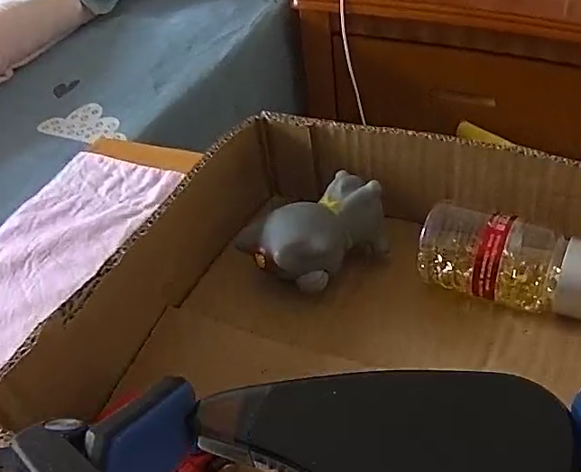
Estimate the camera's range to the surface at column 408, row 340. (Unit: millimeters) Number only. Answer: 330
Give me the depth of the surface at column 293, row 53. (Unit: millimeters) Number only. Answer: 993
What's the as-the-crow-flies distance from the surface at column 78, row 35 to the surface at column 314, row 10? (Unit: millimeters) Number only. Answer: 350
For this image, determine the depth of the surface at column 121, row 10. (Unit: millimeters) Number only. Answer: 979
